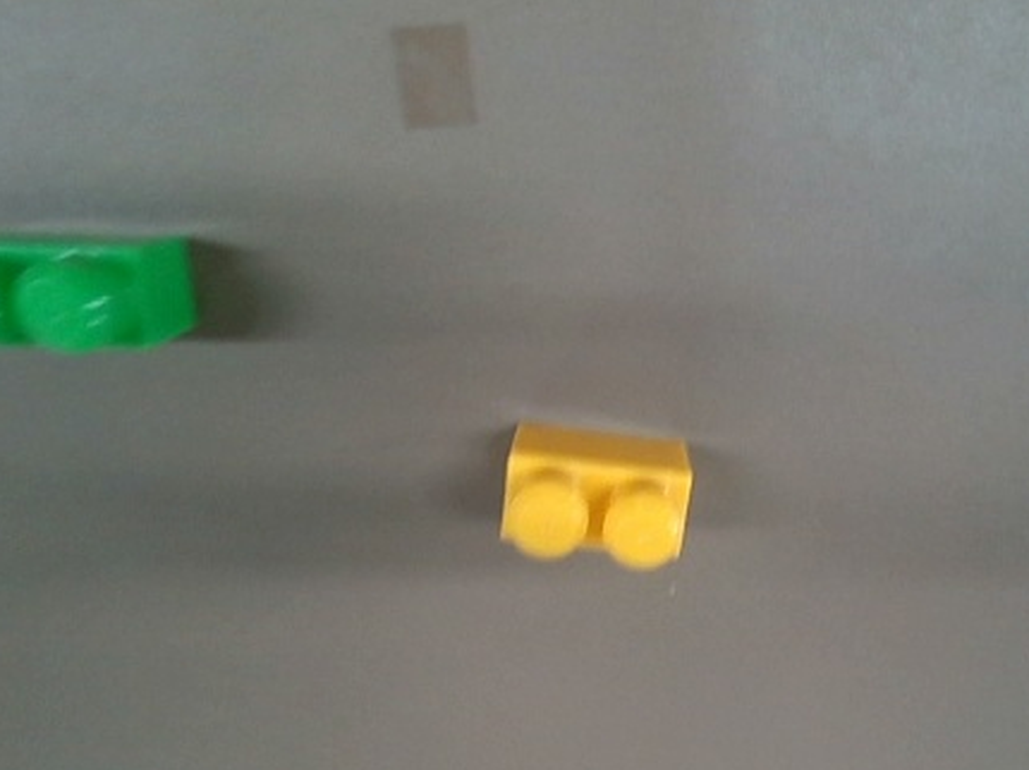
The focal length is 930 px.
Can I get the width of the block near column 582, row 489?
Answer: 6.2cm
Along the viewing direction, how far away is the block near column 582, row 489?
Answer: 31.4cm
